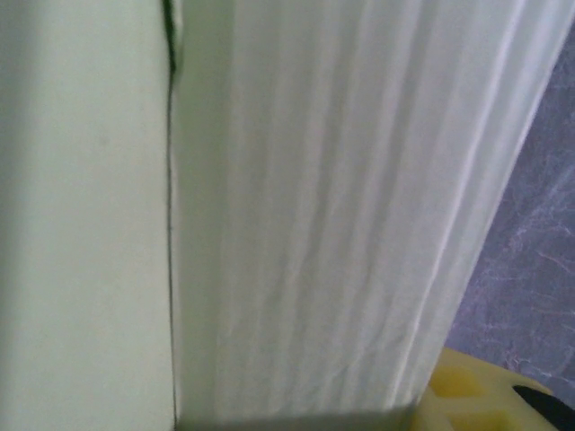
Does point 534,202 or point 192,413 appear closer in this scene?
point 192,413

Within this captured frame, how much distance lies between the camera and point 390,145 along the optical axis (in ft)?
0.14

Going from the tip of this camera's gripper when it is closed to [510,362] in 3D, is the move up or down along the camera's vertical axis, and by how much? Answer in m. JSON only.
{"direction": "down", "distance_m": 0.028}

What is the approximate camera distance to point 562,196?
135 millimetres

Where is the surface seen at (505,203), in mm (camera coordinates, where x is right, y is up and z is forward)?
(89, 5, 140)

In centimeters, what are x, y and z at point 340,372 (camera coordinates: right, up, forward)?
(0.9, -2.5, 5.6)

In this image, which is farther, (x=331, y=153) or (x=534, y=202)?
(x=534, y=202)

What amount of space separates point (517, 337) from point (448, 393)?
10.8cm

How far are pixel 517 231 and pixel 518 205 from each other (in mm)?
11

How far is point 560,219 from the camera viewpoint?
13.7cm

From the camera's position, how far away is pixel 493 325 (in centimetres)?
14.9

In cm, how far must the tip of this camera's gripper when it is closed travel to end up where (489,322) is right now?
10.4

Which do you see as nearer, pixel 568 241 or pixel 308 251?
pixel 308 251

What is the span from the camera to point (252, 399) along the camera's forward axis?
5.6 cm

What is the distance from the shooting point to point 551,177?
13.5cm

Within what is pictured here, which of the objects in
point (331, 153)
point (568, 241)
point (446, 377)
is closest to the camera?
point (331, 153)

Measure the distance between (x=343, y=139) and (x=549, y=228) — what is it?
0.14 meters

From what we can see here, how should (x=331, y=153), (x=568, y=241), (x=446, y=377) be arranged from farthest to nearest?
(x=568, y=241), (x=446, y=377), (x=331, y=153)

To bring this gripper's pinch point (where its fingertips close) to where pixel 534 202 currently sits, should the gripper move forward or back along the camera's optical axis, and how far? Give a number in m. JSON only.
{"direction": "forward", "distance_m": 0.044}

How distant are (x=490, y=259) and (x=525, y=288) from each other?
0.02 m

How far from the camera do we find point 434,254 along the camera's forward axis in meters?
0.05

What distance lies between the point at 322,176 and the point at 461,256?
24 mm

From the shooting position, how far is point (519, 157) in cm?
13.6

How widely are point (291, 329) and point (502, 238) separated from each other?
0.415 feet

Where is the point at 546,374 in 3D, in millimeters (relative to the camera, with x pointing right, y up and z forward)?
(111, -67, 148)

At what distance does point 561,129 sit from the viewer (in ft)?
0.43

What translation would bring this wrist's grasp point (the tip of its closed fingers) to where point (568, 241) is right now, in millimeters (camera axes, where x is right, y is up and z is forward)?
(111, 25, 44)
